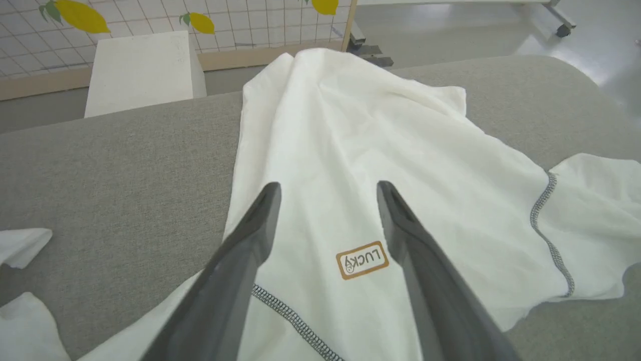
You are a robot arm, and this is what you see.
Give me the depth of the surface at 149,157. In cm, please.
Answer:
22.5 cm
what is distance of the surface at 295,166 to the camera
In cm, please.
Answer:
23.1 cm
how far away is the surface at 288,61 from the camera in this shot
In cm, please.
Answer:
29.0 cm
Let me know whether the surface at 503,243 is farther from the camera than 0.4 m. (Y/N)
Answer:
N
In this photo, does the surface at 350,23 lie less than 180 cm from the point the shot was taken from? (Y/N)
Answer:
Y
